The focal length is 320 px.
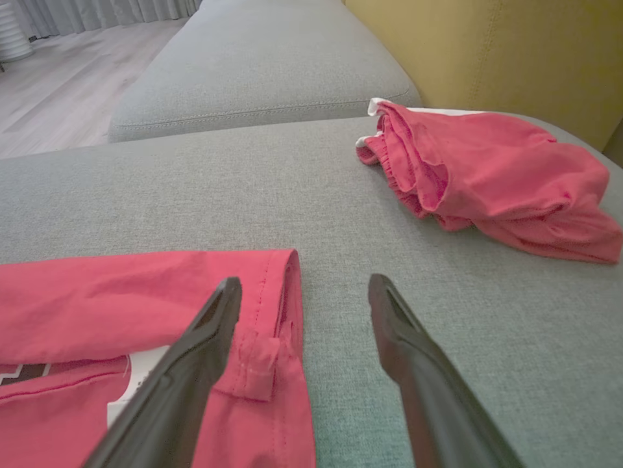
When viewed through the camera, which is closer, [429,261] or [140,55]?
[429,261]

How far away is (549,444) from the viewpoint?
0.447 ft

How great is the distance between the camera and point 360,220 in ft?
0.79

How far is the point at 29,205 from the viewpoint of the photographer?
0.28 m

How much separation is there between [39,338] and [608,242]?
33.9 centimetres

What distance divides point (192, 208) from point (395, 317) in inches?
8.24

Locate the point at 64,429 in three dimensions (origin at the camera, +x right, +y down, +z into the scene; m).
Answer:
(-0.118, 0.093, 0.138)

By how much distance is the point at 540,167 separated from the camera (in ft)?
0.73

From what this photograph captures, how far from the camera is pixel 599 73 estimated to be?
0.49 m

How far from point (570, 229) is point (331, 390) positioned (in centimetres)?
17.4

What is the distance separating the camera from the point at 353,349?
0.17m

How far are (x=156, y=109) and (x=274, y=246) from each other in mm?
444

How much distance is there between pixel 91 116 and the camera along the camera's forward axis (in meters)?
1.47

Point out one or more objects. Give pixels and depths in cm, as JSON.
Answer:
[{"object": "yellow backrest", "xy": [507, 45], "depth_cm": 46.1}]

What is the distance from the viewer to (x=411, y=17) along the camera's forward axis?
0.65m

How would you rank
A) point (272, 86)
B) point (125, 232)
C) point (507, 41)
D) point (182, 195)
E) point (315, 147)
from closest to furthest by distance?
1. point (125, 232)
2. point (182, 195)
3. point (315, 147)
4. point (507, 41)
5. point (272, 86)

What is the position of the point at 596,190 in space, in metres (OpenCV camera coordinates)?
(0.183, -0.028, 0.209)

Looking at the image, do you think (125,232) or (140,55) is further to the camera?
(140,55)
